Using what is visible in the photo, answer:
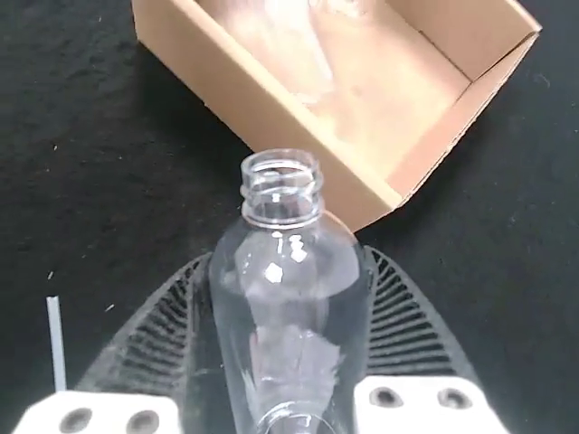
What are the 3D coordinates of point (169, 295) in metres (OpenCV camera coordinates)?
(-0.031, 0.022, 0.109)

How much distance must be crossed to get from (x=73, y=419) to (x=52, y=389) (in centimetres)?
11.0

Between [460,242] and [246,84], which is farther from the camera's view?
[460,242]

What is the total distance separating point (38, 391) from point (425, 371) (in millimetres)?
153

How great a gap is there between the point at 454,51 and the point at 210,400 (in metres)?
0.24

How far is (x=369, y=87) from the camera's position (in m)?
0.24

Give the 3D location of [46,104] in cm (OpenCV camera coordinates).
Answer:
(-11.4, -5.2, 19.7)

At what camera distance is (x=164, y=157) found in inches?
7.97

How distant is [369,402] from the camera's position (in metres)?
0.07

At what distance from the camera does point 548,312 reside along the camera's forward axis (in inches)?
8.95

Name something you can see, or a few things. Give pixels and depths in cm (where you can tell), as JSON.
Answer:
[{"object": "thin loose tube", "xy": [57, 344], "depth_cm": 16.9}, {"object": "clear bottle", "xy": [285, 272]}]

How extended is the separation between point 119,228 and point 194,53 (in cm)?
8.6

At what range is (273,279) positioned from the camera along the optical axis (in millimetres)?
105

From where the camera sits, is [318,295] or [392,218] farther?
[392,218]

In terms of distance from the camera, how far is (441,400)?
7.8 centimetres

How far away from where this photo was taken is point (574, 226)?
0.25 m

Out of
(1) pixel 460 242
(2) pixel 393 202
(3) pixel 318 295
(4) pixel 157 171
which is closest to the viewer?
(3) pixel 318 295

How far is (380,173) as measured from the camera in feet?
0.75
